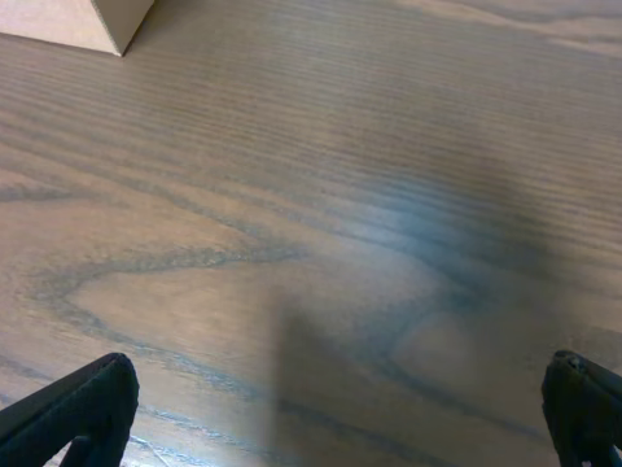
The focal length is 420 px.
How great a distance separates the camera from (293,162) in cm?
21.5

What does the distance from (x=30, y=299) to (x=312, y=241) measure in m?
0.124

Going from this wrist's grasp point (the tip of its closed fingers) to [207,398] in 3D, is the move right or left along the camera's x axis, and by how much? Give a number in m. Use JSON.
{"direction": "left", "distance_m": 0.046}

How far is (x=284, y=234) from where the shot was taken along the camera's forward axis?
0.198 metres

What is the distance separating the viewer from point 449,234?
0.198 metres

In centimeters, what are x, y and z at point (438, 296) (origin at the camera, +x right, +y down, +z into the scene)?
(5.7, 2.8, 18.5)

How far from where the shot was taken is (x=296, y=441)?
0.162 metres

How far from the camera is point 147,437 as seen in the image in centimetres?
16.3

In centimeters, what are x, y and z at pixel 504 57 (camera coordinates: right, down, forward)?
(11.8, -10.7, 24.7)

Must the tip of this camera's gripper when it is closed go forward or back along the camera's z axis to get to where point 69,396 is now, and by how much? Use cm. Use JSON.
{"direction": "back", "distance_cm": 1.9}

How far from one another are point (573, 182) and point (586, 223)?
0.024 metres

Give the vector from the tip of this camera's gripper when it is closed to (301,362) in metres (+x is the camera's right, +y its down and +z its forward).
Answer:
(-0.009, 0.019, 0.080)

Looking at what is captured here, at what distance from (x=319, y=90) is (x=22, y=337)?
18.3 centimetres

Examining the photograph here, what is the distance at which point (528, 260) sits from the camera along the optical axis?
192 millimetres

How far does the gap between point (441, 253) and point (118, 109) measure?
0.601 ft

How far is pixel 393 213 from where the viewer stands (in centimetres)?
20.3

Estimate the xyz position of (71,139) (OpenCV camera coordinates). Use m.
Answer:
(-0.122, -0.048, 0.221)

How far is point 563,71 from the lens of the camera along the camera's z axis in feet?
0.793

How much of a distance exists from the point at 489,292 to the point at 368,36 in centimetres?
16.7

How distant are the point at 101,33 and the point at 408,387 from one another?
0.776 ft

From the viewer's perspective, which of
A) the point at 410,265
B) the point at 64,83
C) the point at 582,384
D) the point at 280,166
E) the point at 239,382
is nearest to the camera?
the point at 582,384

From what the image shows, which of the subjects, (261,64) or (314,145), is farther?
(261,64)

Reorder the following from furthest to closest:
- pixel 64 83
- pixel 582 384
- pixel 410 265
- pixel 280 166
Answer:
1. pixel 64 83
2. pixel 280 166
3. pixel 410 265
4. pixel 582 384

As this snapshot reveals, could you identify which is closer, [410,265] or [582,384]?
[582,384]

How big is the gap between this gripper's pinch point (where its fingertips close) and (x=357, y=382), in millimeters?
82

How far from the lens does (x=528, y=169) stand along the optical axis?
21.3cm
